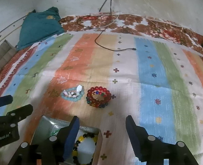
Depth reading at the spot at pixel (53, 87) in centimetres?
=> The z-distance from the camera to the spot at pixel (53, 87) is 34 centimetres.
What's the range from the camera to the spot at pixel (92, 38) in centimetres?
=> The spot at pixel (92, 38) lies at roughly 56 centimetres from the camera.
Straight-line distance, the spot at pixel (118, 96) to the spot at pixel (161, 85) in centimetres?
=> A straight line from the spot at pixel (118, 96) to the spot at pixel (161, 85) would be 16 centimetres long.
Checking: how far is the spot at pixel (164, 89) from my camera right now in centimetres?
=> In this image, the depth of the spot at pixel (164, 89) is roughly 30 centimetres.
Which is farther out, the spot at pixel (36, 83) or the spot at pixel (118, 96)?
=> Comparing the spot at pixel (118, 96) and the spot at pixel (36, 83), the more distant object is the spot at pixel (36, 83).
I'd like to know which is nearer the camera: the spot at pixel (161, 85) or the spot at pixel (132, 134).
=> Between the spot at pixel (161, 85) and the spot at pixel (132, 134), the one closer to the camera is the spot at pixel (132, 134).
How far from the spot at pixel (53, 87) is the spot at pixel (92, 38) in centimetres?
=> The distance of the spot at pixel (92, 38) from the spot at pixel (53, 87) is about 37 centimetres.
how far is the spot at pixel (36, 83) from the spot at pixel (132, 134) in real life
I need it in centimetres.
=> As the crow flies, the spot at pixel (132, 134) to the spot at pixel (36, 83) is 40 centimetres.
